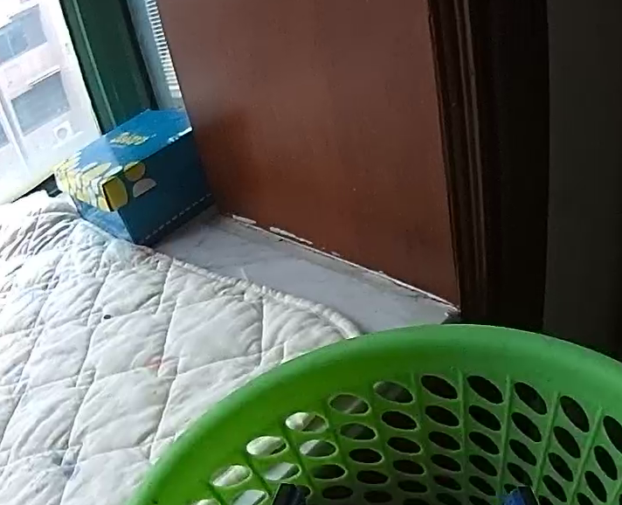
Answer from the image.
In the real scene, the surface at (181, 134) and the surface at (33, 164) are separated by 465 mm, point to point.
From the lens, the surface at (49, 455) is about 324 mm away.
By my estimate, the surface at (33, 164) is 849 mm from the camera.
Between the surface at (411, 114) and the surface at (335, 488), the distance is 214 mm.
The nearer to the camera, of the surface at (68, 67) and the surface at (82, 493), is the surface at (82, 493).
The offset in depth of the surface at (181, 134) relative to the surface at (411, 114) is 255 mm.
The direct distance between the surface at (82, 493) and the surface at (49, 455) works out to 55 mm.
The surface at (335, 488) appears at a camera distance of 280 mm.
